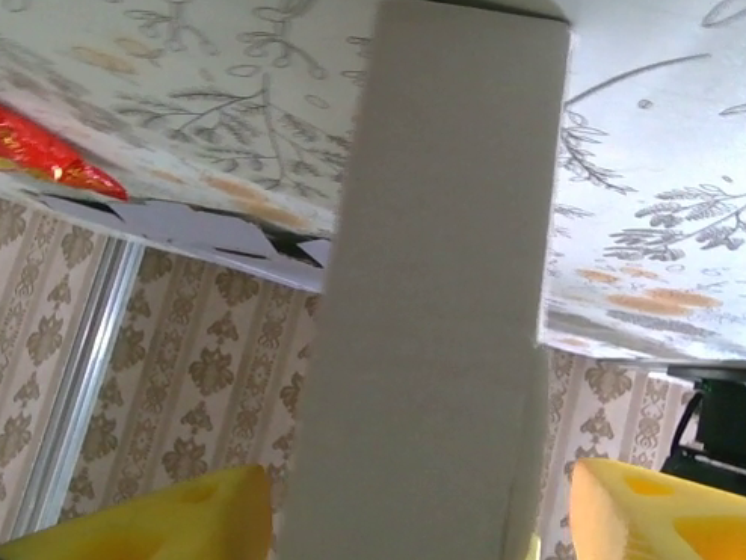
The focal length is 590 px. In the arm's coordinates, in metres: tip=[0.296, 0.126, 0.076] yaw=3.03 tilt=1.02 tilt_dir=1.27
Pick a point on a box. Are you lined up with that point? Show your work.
Box: at (440, 326)
Spot straight below the gripper: (532, 87)
Offset right in the picture ≈ -0.005 m
Offset up in the picture ≈ 0.020 m, ignoring height (the point only appears below the landing spot because of the viewpoint)
Picture right, in the arm's axes = (cos(yaw), sin(yaw)) = (cos(3.03), sin(3.03)) = (-0.994, 0.111)
Picture up, in the arm's axes = (-sin(yaw), cos(yaw)) = (-0.111, -0.994)
Move = offset right × picture right + offset up × picture up = -0.005 × (-0.994, 0.111) + 0.020 × (-0.111, -0.994) = (0.003, -0.020) m
Target = tip + move = (0.296, 0.126) + (0.003, -0.020) = (0.299, 0.106) m
Distance to move = √(0.003² + (-0.020)²) = 0.02022 m
Lined up (within 0.02 m)? 0.02022 ≥ 0.02, so no
